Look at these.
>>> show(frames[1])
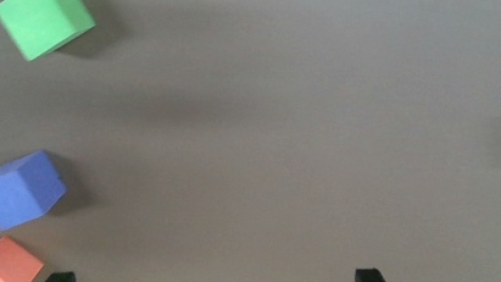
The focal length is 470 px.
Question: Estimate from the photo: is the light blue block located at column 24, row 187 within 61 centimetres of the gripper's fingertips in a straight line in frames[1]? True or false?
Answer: True.

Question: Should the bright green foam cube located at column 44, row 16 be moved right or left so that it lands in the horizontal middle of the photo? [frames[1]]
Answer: Right.

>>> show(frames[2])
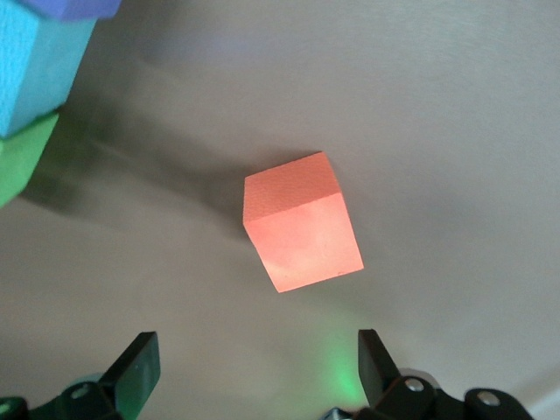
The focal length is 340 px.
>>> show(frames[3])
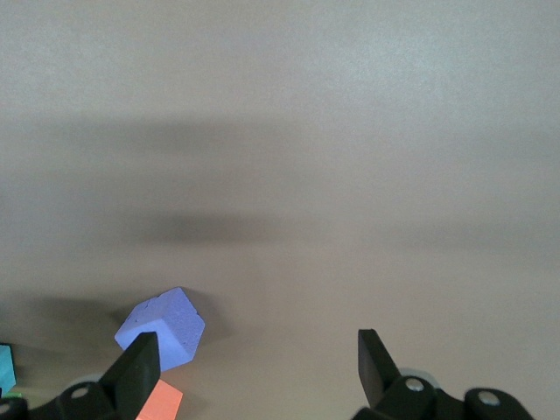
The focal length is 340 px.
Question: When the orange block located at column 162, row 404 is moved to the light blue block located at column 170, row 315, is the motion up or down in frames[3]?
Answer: Up.

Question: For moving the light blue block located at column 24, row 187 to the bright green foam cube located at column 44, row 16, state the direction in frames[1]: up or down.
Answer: Up.

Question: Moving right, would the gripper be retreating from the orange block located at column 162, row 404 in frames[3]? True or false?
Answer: True.

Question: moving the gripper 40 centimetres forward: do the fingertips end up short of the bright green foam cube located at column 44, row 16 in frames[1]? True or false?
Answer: False.

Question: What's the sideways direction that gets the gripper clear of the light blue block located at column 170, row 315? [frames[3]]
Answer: Right.

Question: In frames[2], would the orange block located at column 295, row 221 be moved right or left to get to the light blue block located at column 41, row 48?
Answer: Left.

